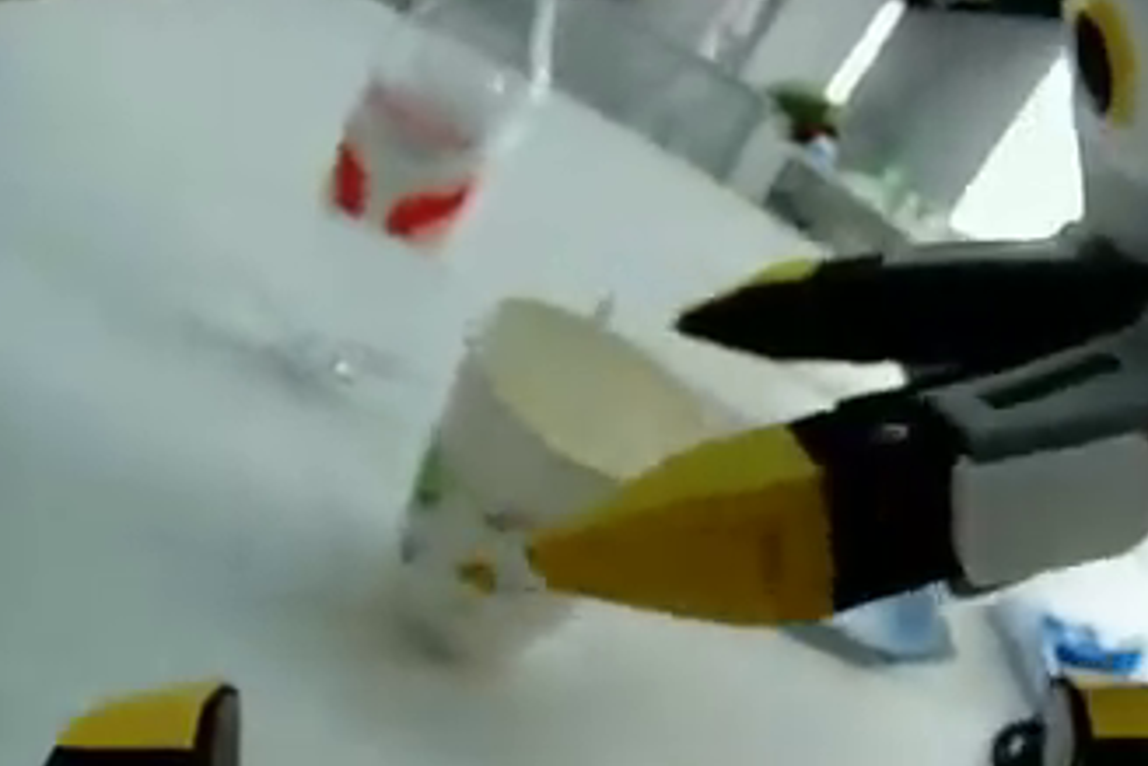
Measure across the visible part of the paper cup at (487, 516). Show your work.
Real size: about 9.4 cm
Edge pixels: (407, 615), (628, 344)
Size in pixels = sqrt((628 - 407)^2 + (615 - 344)^2) = 350 px
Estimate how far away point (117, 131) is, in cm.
30.2
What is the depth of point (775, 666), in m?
0.26
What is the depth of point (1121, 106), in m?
0.11
